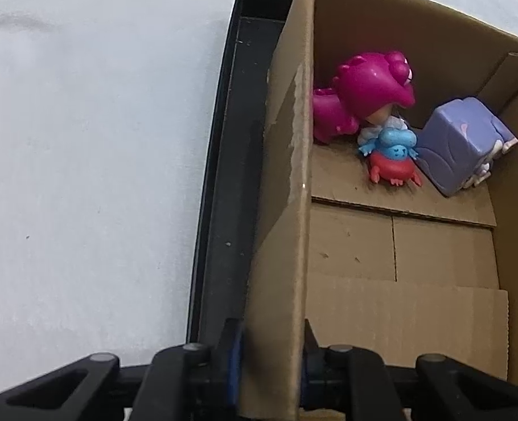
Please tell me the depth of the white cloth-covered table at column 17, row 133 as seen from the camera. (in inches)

approx. 8.9 in

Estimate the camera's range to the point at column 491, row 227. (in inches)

approx. 8.7 in

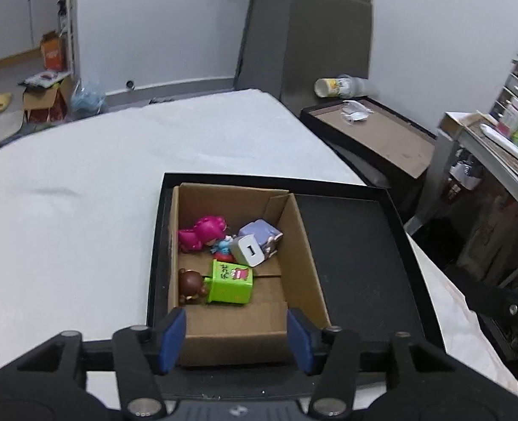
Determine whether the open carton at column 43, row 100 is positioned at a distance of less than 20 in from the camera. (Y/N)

N

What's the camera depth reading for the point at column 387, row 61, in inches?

approx. 37.7 in

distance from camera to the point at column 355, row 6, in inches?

approx. 33.8 in

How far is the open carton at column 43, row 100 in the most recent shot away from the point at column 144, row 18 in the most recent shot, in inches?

approx. 23.7 in

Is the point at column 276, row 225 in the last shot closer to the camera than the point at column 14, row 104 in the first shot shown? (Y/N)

N

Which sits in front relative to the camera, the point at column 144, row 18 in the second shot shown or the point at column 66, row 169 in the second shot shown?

the point at column 66, row 169 in the second shot shown

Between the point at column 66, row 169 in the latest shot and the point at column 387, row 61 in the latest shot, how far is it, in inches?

approx. 40.4 in

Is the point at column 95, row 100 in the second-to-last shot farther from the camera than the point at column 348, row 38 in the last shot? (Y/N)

N

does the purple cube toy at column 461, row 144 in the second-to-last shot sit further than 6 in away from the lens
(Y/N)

Y

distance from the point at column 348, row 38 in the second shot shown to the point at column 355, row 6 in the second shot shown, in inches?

approx. 4.8 in

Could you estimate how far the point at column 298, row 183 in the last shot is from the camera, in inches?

approx. 20.7 in

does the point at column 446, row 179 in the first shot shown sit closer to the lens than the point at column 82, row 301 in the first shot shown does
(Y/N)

N

